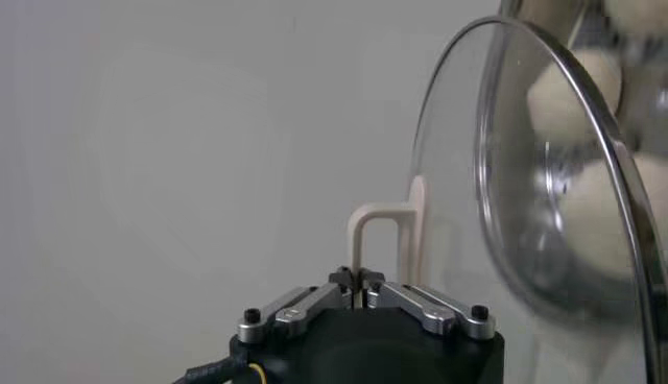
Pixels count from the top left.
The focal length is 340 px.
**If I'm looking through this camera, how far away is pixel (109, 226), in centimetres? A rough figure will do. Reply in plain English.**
Seen from the camera, pixel (109, 226) lies at a depth of 59 cm.

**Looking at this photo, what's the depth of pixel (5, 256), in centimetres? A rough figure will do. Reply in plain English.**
The camera sees pixel (5, 256) at a depth of 61 cm.

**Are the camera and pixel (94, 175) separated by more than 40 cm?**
yes

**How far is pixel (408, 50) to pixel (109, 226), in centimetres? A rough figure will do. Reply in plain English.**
From pixel (408, 50) to pixel (109, 226) it is 58 cm.

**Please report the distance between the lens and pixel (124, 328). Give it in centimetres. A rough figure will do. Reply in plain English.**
Pixel (124, 328) is at a depth of 62 cm.

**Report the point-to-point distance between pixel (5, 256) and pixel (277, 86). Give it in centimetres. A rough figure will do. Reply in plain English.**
The distance from pixel (5, 256) to pixel (277, 86) is 58 cm.

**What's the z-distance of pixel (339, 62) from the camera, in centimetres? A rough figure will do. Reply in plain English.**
The distance from the camera to pixel (339, 62) is 54 cm.

